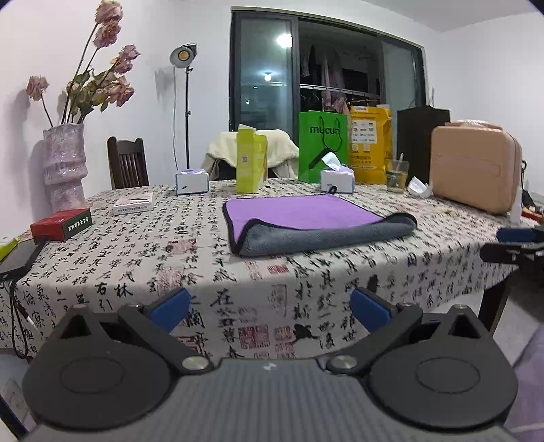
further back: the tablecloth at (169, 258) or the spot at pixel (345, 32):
The spot at pixel (345, 32).
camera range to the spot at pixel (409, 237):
36.8 cm.
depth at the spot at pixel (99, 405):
3.5 cm.
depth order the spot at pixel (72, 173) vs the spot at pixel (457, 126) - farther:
The spot at pixel (457, 126).
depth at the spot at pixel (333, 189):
68.6 cm.
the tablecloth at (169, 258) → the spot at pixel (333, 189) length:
50.8 cm.
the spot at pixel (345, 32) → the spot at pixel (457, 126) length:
248.6 cm.
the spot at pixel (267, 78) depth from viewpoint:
218.4 cm.
